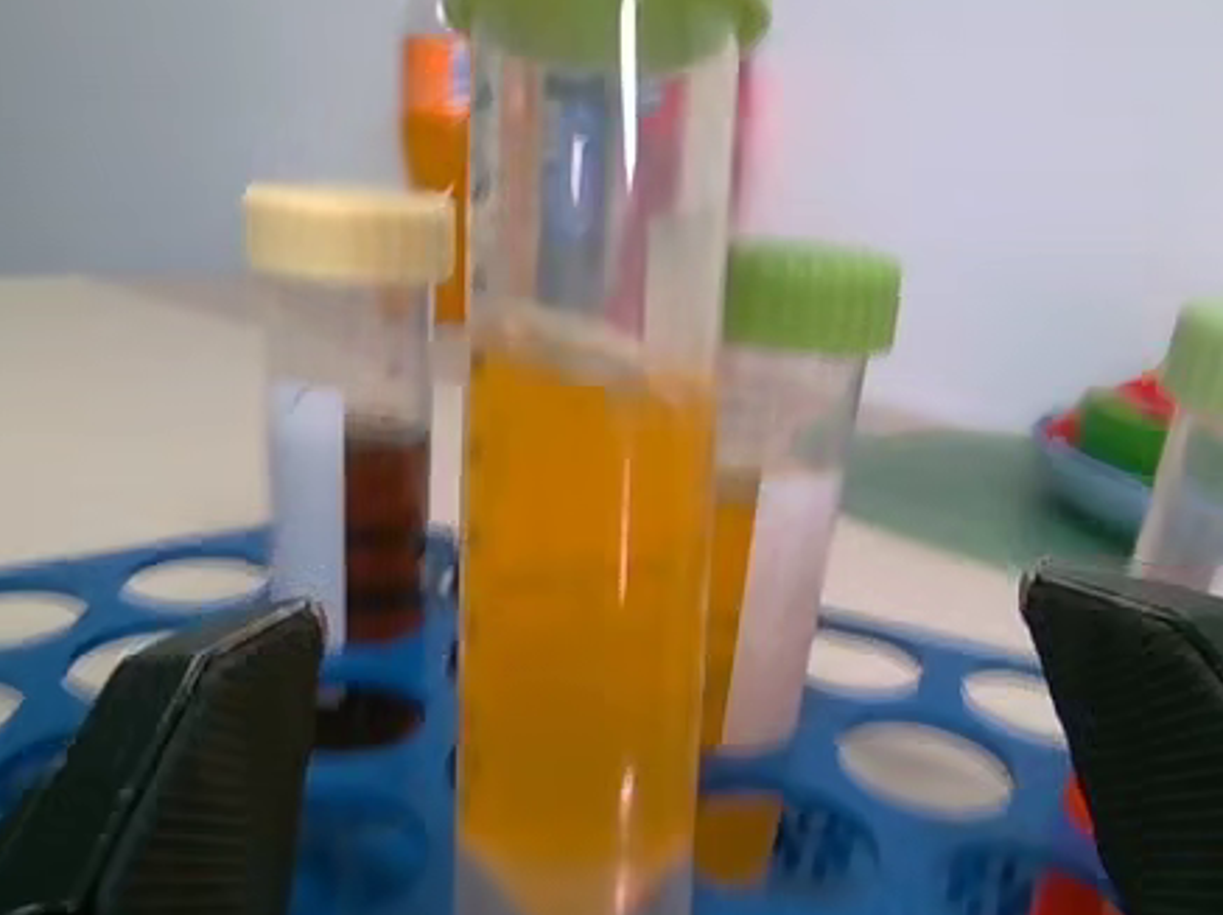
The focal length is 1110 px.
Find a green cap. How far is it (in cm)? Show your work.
Position in the image: (801, 295)
Endpoints: (808, 350), (817, 244)
Span in pixels = √((817 − 808)² + (350 − 244)²) = 106 px
Actual span ≈ 1.5 cm
Depth = focal length × actual span ÷ span in pixels = 1110 × 1.5 ÷ 106 = 15.7 cm
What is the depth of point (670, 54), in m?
0.100
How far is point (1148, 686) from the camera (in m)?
0.081
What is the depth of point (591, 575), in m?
0.112
